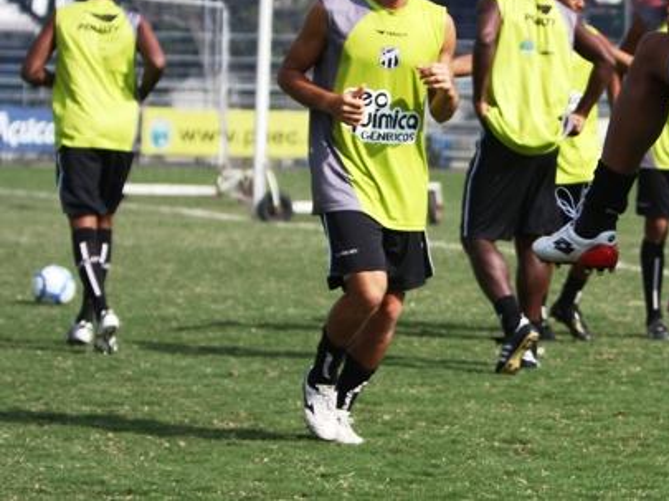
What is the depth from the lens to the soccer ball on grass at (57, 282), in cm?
1376.6
